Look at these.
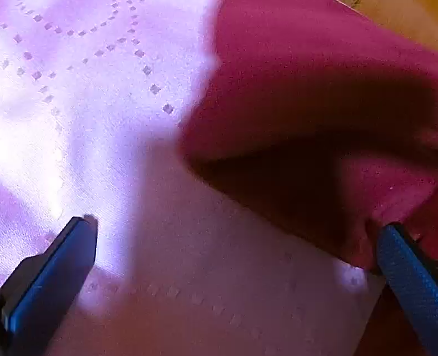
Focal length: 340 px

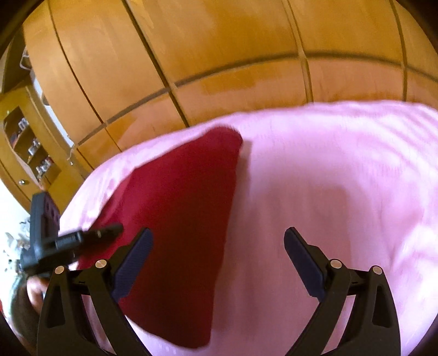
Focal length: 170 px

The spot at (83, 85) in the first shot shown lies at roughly 12.7 centimeters from the camera.
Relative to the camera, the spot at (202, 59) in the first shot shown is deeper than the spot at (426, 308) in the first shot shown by 8.2 centimeters.
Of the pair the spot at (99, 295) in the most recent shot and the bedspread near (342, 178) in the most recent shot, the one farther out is the bedspread near (342, 178) in the most recent shot.
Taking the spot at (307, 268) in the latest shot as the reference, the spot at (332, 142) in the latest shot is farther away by 15.9 centimeters.
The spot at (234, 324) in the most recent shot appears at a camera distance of 12.3 centimeters.
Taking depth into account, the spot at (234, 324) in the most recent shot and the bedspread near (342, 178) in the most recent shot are 22.1 centimeters apart.
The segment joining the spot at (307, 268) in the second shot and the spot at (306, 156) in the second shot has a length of 20.2 centimeters.
